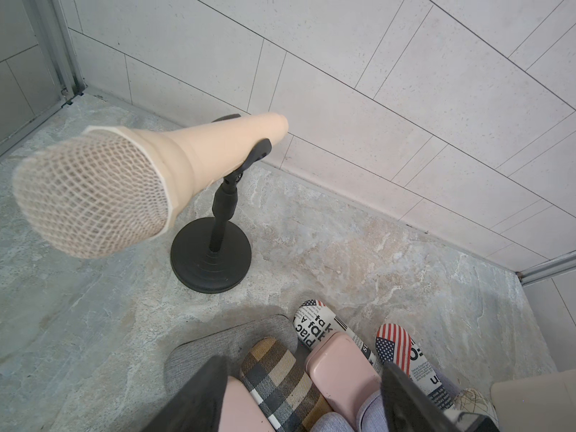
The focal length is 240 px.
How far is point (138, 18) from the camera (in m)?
0.360
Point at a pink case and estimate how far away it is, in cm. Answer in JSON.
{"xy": [340, 370], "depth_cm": 29.9}
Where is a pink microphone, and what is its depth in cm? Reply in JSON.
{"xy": [94, 194], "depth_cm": 8.6}
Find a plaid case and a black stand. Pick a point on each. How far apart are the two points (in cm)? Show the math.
Plaid case: pixel (280, 374), depth ≈ 26.9 cm
Black stand: pixel (211, 254), depth ≈ 34.4 cm
Difference across the image ≈ 15.9 cm
Depth difference = 34.4 − 26.9 = 7.5 cm
Total distance = √(difference across the image² + depth difference²) = √(15.9² + 7.5²) = 17.6 cm
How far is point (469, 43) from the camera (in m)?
0.339
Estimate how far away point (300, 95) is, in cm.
42.2
